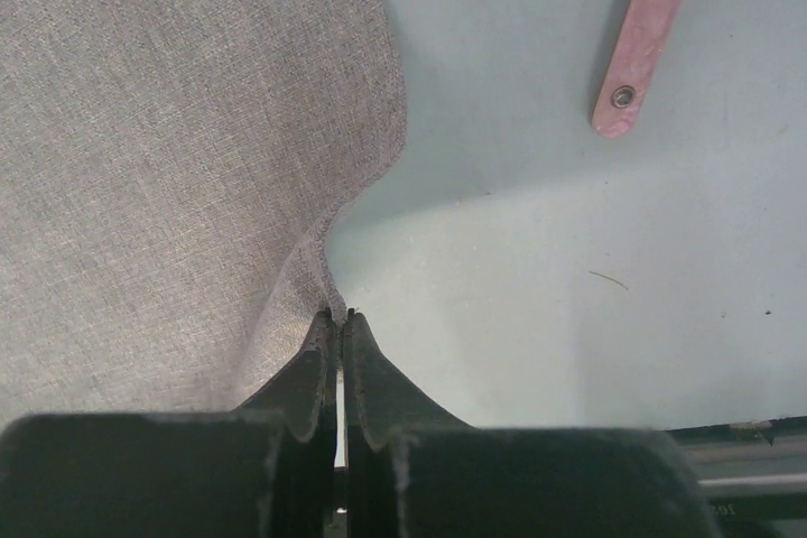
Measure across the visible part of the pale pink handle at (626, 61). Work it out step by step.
True span ≈ 1.3 cm
Edge pixels: (611, 56), (654, 72)
Span in pixels = √((654 − 611)² + (72 − 56)²) = 46 px
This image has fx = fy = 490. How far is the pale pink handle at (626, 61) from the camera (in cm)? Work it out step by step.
Distance = focal length × true span / span in pixels = 490 × 1.3 / 46 = 13.8 cm
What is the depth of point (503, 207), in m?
0.166
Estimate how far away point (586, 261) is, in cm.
16.9
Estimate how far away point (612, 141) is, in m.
0.149
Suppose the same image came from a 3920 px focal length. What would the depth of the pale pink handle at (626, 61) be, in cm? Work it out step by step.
Distance = focal length × true span / span in pixels = 3920 × 1.3 / 46 = 110.8 cm
